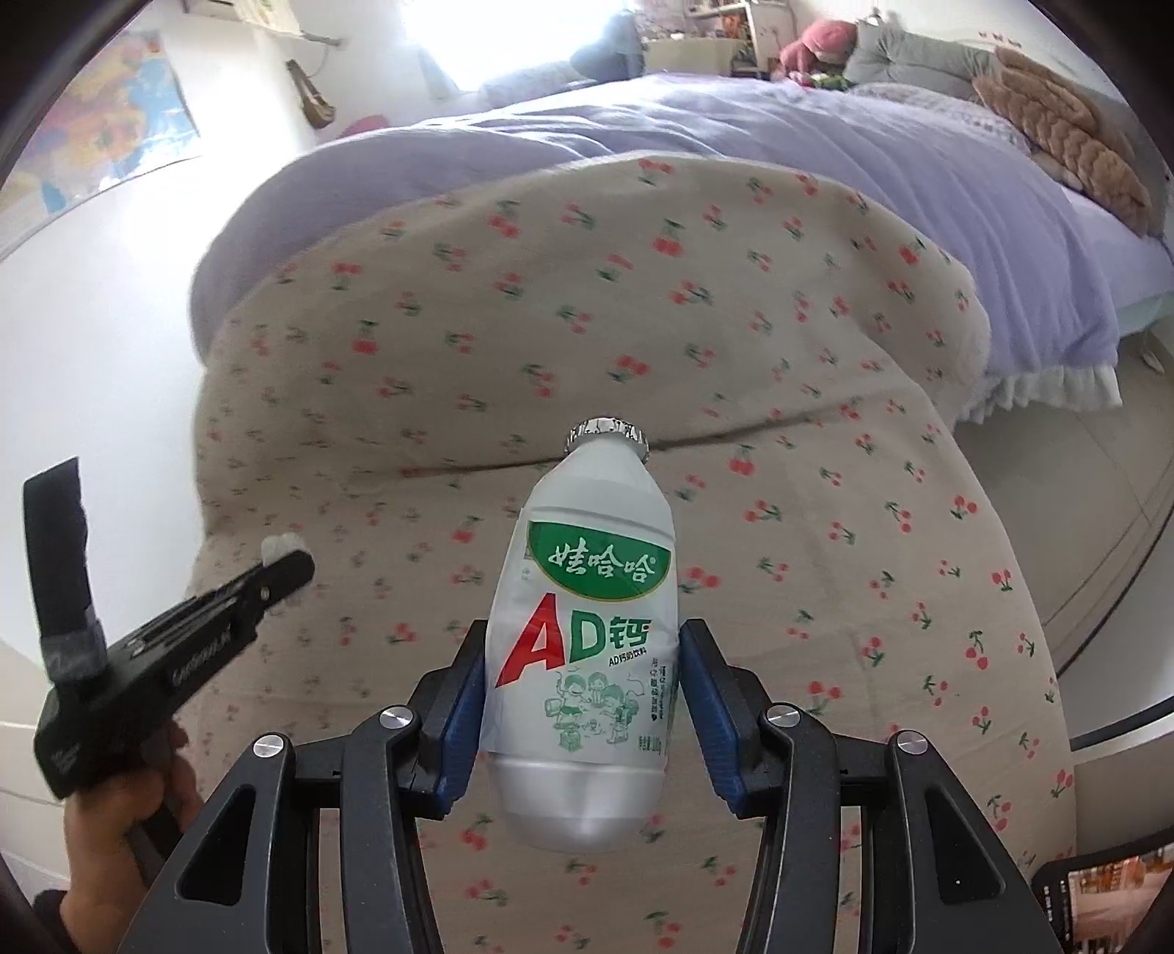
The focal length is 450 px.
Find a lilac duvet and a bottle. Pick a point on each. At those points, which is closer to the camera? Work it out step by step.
Lilac duvet: pixel (320, 190), depth ≈ 16.5 cm
Bottle: pixel (580, 641), depth ≈ 9.4 cm
Depths: 9.4 < 16.5
Closer to the camera: bottle
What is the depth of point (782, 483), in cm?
21.1
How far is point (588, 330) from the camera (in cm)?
19.5
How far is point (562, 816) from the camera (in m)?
0.078
